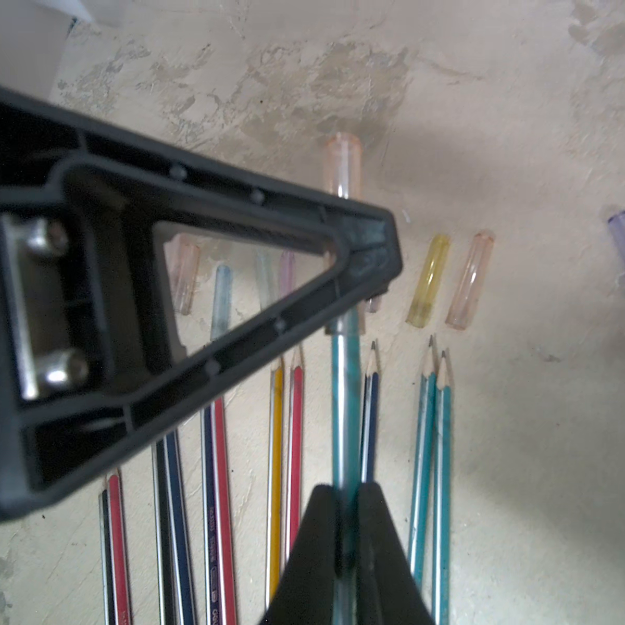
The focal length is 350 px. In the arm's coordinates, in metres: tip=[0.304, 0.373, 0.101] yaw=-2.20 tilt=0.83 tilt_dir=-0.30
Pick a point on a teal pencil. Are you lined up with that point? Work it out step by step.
Teal pencil: pixel (342, 412)
Where the gripper would land if it went straight down: (407, 475)
Offset right in the image ≈ -0.002 m
Offset up in the image ≈ 0.025 m
Image right, in the arm's axes = (cos(yaw), sin(yaw)) = (cos(-2.20), sin(-2.20)) = (-0.589, -0.808)
Image up, in the arm's axes = (-sin(yaw), cos(yaw)) = (0.808, -0.589)
Move = offset right * image right + offset up * image up = -0.002 * (-0.589, -0.808) + 0.025 * (0.808, -0.589) = (0.021, -0.013) m
New position = tip + move = (0.304, 0.373) + (0.021, -0.013) = (0.325, 0.360) m
Length of the move = sqrt(0.021^2 + (-0.013)^2) = 0.025 m
Lined up (within 0.02 m)? 0.025 >= 0.02, so no
